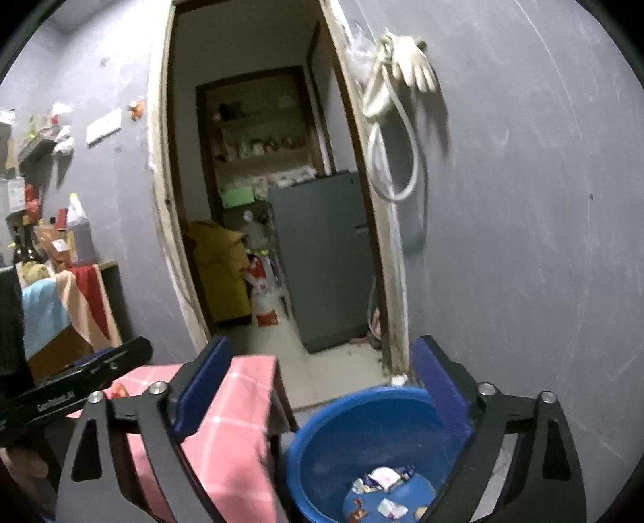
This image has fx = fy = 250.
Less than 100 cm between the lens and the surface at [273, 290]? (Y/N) N
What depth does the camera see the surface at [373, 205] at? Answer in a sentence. The surface at [373, 205] sits about 82 cm away.
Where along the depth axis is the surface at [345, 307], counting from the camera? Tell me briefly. 123 cm.
